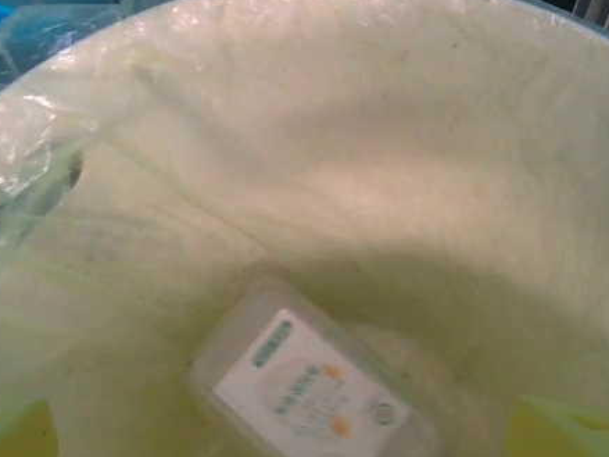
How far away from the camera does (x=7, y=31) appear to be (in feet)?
0.604

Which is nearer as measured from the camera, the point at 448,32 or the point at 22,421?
the point at 22,421

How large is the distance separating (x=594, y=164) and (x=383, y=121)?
0.252ft

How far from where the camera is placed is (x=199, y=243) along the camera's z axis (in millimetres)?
263

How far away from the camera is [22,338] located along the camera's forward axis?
0.209 metres

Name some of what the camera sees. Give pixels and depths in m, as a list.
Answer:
- bin (379,92): 0.210 m

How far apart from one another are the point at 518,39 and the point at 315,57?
69 millimetres

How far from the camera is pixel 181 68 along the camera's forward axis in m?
0.200

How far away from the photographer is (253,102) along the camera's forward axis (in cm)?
21.7

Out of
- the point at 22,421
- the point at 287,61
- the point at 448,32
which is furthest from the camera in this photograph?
the point at 287,61

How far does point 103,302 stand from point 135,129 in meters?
0.082

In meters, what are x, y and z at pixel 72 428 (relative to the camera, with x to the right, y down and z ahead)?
(-0.102, 0.088, 0.233)

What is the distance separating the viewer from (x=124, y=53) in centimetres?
18.8

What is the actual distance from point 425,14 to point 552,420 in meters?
0.138

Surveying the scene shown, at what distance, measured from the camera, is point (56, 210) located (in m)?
0.203

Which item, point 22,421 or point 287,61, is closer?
point 22,421

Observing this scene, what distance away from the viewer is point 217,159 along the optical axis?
9.21 inches

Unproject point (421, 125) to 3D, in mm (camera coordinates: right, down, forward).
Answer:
(46, -41, 217)
